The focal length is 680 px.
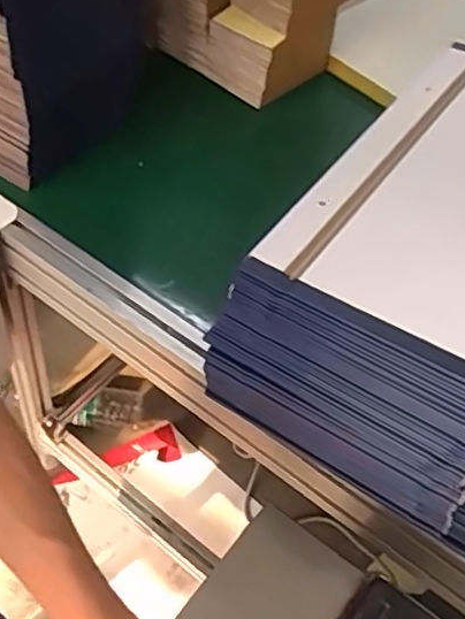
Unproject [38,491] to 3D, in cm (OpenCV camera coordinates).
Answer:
(-12.7, 12.0, 42.7)

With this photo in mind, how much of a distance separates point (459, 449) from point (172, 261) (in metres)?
0.451

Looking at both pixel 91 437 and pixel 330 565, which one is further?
pixel 91 437

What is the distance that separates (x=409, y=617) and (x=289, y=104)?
0.748m

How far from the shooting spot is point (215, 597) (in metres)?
0.520

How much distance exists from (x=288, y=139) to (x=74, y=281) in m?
0.426

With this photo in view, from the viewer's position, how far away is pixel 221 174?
0.936 meters

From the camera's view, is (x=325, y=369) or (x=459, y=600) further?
(x=459, y=600)

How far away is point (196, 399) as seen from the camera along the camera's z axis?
703 mm

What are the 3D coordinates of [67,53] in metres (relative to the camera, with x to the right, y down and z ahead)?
(-0.183, -0.279, 0.745)

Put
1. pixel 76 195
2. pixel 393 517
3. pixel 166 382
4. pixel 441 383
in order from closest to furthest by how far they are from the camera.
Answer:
pixel 441 383
pixel 393 517
pixel 166 382
pixel 76 195

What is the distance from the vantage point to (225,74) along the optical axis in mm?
964

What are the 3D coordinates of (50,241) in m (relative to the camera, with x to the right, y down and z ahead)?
(-0.207, -0.076, 0.752)

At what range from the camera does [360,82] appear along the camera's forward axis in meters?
0.990

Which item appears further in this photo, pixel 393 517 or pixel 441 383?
pixel 393 517

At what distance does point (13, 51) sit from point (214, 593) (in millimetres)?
542

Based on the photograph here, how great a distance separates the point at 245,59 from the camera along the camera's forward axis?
915 millimetres

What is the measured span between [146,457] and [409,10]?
0.913m

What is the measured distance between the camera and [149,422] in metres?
1.379

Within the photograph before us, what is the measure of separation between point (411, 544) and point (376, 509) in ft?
0.143

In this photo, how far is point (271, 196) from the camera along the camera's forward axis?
0.926 meters

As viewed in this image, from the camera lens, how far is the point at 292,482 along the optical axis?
682 mm

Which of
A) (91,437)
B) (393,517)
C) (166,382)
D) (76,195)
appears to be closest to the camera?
(393,517)
